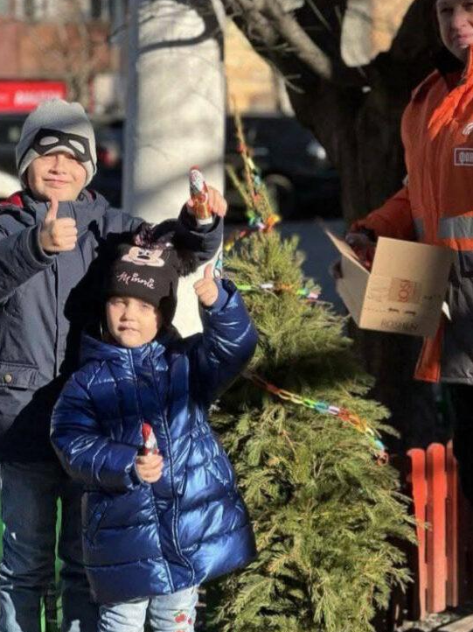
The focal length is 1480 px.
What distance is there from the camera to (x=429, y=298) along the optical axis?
4017mm

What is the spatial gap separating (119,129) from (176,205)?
650 inches

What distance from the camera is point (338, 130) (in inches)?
233

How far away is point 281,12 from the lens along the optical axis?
5.44m

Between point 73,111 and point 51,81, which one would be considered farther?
point 51,81

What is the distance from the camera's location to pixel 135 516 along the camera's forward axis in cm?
366

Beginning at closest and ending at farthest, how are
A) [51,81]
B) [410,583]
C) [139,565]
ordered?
[139,565] < [410,583] < [51,81]

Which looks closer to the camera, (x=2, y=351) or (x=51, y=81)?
(x=2, y=351)

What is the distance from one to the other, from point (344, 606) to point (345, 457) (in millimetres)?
402

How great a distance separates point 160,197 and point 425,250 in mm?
1586

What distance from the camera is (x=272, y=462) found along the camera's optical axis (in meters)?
4.01

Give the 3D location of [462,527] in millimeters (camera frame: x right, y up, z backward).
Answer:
(777, -728, -5084)

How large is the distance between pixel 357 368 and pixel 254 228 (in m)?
0.49

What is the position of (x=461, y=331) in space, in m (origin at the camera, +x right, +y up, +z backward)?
(0.62, -0.04, -4.09)

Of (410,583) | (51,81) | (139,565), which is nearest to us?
(139,565)

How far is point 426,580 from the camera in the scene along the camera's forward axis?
490 cm

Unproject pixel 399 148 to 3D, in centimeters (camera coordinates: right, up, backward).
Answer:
(64, 66, -582)

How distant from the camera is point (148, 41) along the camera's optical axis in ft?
17.4

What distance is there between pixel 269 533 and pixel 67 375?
0.69 m

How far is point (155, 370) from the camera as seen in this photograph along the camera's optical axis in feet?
12.3

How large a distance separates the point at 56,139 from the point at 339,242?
85cm

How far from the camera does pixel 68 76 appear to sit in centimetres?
2953
